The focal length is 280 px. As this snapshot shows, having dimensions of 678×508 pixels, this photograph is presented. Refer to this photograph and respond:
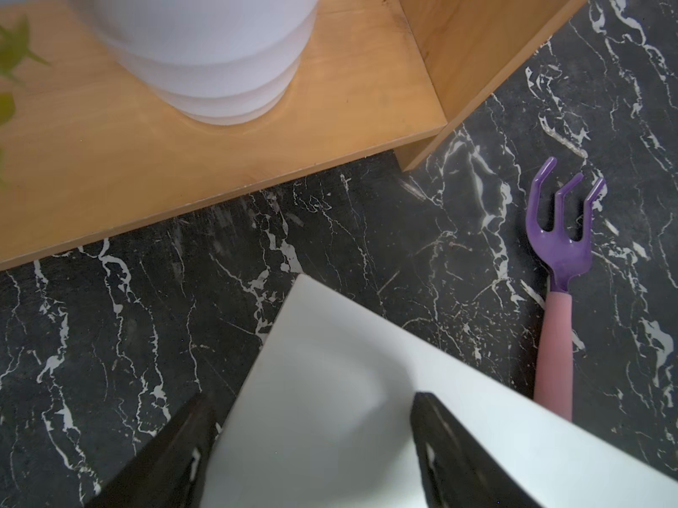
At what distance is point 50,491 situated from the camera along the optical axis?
18.4cm

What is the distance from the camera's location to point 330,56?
177mm

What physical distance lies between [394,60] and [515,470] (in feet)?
0.673

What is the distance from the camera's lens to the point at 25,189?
5.34 inches

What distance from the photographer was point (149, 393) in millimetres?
202

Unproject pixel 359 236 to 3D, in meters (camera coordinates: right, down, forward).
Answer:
(0.016, -0.015, 0.245)

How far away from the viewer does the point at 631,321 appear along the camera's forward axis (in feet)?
0.932

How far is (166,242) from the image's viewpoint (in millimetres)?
215

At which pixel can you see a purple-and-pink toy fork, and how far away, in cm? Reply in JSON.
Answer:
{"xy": [559, 247], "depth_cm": 27.1}

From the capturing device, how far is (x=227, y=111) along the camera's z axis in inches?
5.48

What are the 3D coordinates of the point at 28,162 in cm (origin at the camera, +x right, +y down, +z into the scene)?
(-16.6, -4.6, 13.7)

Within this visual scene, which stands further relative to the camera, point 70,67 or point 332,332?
point 70,67

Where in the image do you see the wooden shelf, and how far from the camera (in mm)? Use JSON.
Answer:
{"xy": [137, 176], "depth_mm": 147}

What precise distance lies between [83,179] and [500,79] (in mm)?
233

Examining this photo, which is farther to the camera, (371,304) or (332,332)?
(371,304)

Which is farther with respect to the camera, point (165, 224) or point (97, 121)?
point (165, 224)

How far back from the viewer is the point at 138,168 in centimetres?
14.8

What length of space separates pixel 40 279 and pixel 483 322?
356 mm

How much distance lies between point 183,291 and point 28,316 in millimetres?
111
